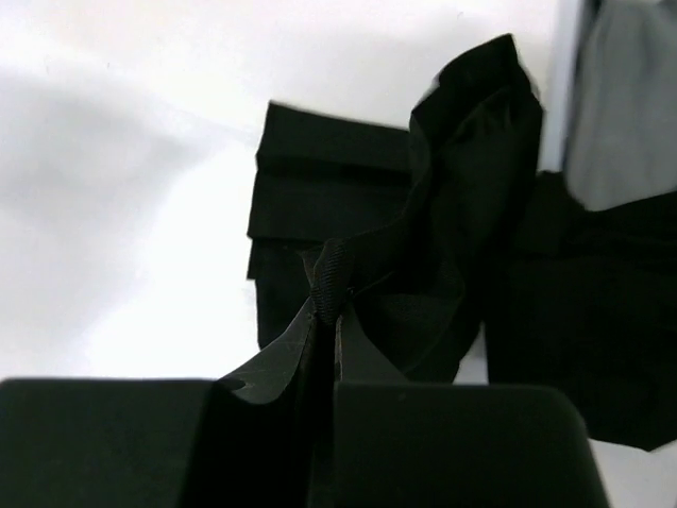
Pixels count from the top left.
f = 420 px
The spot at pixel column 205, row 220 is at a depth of 41.4 centimetres.
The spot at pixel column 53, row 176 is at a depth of 43.0 centimetres.
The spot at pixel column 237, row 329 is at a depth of 41.3 centimetres.
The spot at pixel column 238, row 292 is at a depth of 41.2 centimetres.
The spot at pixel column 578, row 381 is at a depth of 28.6 centimetres.
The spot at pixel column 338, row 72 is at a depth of 40.0 centimetres.
